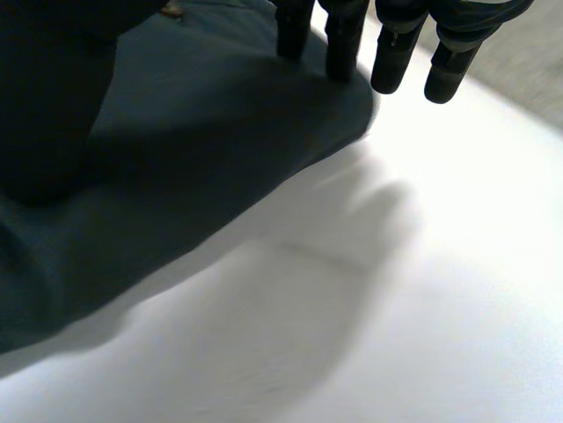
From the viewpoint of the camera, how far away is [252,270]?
13.5 cm

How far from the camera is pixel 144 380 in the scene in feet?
0.316

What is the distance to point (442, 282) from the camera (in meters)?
0.165

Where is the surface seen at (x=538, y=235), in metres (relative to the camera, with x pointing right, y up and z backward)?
(0.174, -0.018, -0.230)

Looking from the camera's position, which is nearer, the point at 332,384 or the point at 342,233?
the point at 332,384

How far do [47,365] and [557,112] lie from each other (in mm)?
612

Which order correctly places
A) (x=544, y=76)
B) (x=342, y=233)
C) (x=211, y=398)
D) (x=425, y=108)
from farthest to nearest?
(x=544, y=76), (x=425, y=108), (x=342, y=233), (x=211, y=398)

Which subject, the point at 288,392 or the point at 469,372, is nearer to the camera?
the point at 288,392

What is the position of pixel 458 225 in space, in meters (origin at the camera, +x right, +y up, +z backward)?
(0.108, -0.010, -0.206)

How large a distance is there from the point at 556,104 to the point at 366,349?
528 millimetres

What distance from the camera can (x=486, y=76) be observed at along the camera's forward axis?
517 mm

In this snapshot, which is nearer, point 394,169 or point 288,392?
point 288,392

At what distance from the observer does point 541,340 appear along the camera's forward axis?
0.522 ft

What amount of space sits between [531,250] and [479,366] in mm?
113

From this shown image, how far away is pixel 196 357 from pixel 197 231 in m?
0.046

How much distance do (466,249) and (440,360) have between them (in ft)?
0.261

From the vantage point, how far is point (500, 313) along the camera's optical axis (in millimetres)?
163

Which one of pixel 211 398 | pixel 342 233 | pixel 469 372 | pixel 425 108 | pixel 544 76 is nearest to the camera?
pixel 211 398

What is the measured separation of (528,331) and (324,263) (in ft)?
0.339

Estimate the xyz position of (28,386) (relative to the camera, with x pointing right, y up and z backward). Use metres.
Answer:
(-0.064, -0.045, -0.087)

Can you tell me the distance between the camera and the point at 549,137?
43.5cm

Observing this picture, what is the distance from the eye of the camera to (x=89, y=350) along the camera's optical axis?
0.319 feet

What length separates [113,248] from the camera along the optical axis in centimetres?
10.9
